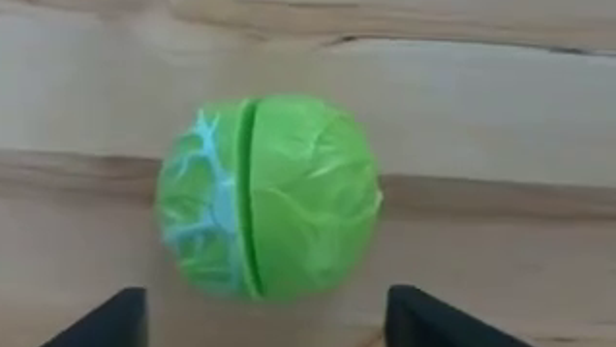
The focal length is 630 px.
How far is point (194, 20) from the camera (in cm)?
16.4
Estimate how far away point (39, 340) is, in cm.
18.3
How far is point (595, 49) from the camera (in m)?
0.16
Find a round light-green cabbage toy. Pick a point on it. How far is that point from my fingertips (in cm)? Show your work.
Where the fingertips would meet: at (277, 313), depth ≈ 10.9 cm
Round light-green cabbage toy: at (266, 187), depth ≈ 13.3 cm
Forward = object depth − fingertip depth = 13.3 − 10.9 = 2.4 cm
Right of the fingertips ≈ 0.0 cm
Down from the fingertips ≈ -2.3 cm
Distance = √(forward² + right² + down²) = √(2.4² + 0.0² + (-2.3)²) = 3.3 cm
